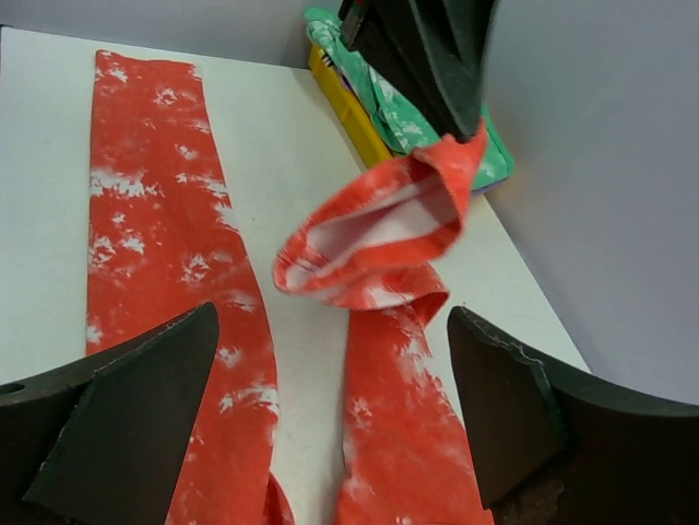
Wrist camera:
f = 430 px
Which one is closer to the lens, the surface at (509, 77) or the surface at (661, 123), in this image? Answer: the surface at (661, 123)
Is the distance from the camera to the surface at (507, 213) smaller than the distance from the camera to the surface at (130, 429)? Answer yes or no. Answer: no
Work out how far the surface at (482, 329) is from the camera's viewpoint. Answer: 4.6 inches
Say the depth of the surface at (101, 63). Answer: 23.3 inches
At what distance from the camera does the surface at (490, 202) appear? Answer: 30.3 inches
